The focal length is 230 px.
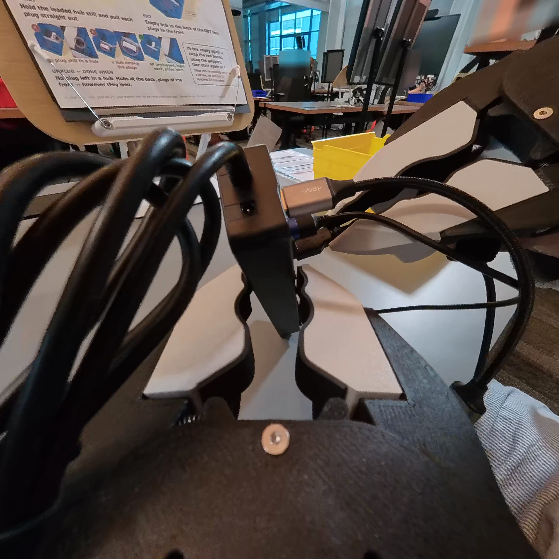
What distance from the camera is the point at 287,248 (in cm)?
8.2

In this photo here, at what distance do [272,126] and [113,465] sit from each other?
118.35 inches

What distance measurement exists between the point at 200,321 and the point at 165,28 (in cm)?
47.8

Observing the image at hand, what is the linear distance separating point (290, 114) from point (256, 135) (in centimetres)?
40.9

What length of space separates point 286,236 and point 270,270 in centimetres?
2.1

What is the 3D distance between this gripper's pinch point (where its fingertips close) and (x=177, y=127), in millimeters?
351

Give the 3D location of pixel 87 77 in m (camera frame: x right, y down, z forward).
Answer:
(-0.244, -0.257, 0.298)

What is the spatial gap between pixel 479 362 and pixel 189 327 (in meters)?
0.219

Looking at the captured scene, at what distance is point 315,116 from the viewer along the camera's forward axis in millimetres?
2238

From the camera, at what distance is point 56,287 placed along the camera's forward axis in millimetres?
273

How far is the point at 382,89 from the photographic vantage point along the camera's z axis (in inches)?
149.24

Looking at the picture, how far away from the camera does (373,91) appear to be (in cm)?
380.4

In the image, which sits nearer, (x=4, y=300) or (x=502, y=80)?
(x=4, y=300)

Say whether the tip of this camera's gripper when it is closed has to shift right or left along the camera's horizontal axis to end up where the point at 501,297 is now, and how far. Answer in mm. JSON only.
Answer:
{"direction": "right", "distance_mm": 266}

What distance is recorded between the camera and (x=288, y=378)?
0.197 metres

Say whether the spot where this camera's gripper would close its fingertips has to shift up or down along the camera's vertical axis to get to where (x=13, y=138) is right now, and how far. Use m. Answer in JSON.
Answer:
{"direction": "up", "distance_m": 0.771}

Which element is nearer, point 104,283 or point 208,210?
point 104,283

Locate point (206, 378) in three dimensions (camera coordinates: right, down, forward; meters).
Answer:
(-0.021, 0.028, 0.067)

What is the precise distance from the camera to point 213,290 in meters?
0.102

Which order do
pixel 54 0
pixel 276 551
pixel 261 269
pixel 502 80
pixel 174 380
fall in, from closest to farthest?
pixel 276 551 → pixel 174 380 → pixel 261 269 → pixel 502 80 → pixel 54 0

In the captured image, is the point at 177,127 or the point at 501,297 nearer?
the point at 501,297

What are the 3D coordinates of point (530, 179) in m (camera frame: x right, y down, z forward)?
(0.106, -0.042, 0.099)

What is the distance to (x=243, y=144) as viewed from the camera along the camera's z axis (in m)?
4.414

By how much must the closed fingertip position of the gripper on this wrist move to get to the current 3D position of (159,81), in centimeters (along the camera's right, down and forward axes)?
(-17.4, -28.1, 19.9)

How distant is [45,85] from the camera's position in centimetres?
27.9

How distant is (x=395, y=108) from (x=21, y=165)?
3.793m

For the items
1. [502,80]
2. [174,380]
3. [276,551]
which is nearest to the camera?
[276,551]
